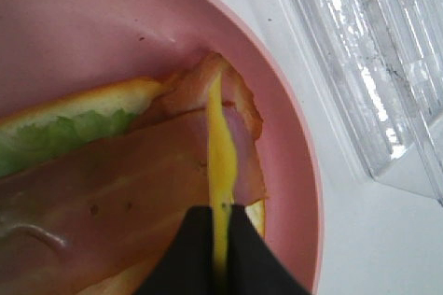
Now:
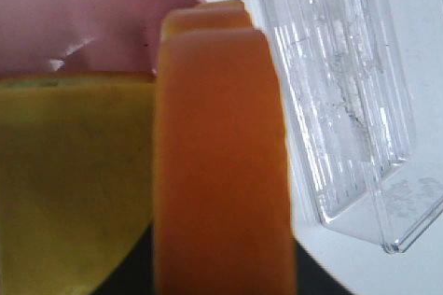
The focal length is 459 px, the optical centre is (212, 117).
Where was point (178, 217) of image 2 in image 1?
moved
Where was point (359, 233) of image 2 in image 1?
[414, 188]
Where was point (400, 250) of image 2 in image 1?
out of view
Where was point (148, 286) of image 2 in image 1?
on the gripper
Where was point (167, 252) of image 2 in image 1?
on the gripper
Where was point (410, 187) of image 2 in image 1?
out of view
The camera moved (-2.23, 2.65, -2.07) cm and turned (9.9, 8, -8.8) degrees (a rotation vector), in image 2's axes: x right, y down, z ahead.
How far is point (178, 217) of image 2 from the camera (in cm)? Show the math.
Match in image 1: it moved, so can't triangulate
Estimated depth ≈ 6.4 cm
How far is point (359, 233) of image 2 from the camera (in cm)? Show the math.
Match in image 1: (414, 188)
Lens distortion: small
With the camera's turn undone = (414, 188) rotated by (-9.9, -8, 8.8) degrees = (330, 292)
Shift in y = 292 − 233 = 59 px
Pixels from centre = 292 − 117 = 175 px
Depth = (focal length × move down − pixels from centre × move ahead) / shift = (459 × 2.65 − 175 × (-2.07)) / 59 = (1216.35 − (-362.25)) / 59 = 1578.6 / 59 = 26.8 cm
